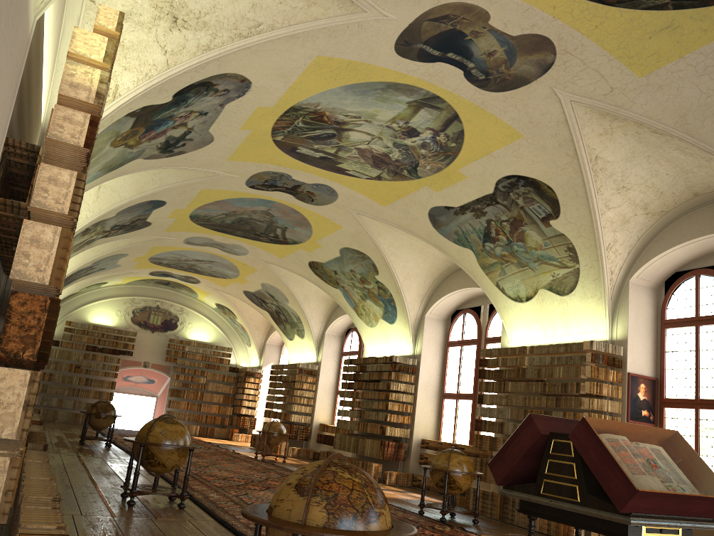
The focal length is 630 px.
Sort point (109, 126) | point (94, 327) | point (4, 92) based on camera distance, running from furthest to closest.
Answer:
point (94, 327), point (109, 126), point (4, 92)

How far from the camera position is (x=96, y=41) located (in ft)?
17.1

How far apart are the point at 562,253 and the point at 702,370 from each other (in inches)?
140

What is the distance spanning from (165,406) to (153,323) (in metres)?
4.44

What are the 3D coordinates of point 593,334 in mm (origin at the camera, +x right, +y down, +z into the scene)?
(5143, 1445, 13648)

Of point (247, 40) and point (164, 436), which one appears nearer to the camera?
point (247, 40)

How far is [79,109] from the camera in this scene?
207 inches

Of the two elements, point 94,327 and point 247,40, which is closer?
point 247,40

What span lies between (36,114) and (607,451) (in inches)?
279

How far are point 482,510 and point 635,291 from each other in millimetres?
5772

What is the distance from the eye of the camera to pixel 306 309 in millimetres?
26452

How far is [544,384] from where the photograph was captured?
13.5 metres

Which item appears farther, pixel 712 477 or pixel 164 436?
pixel 164 436

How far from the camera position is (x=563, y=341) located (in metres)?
14.4

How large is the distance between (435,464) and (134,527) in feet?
20.8

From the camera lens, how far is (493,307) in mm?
18549

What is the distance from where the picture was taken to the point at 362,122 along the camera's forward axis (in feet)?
41.5

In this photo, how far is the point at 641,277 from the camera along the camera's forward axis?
13.2 metres

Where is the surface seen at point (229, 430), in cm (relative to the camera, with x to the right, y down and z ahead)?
(-669, 850, 3283)

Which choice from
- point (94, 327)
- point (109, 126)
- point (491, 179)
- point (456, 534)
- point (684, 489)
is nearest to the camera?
point (684, 489)

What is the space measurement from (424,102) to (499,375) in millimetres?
6768

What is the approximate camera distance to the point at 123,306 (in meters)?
33.0

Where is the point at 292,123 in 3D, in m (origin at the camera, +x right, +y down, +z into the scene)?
(-1.30, -2.91, 12.73)
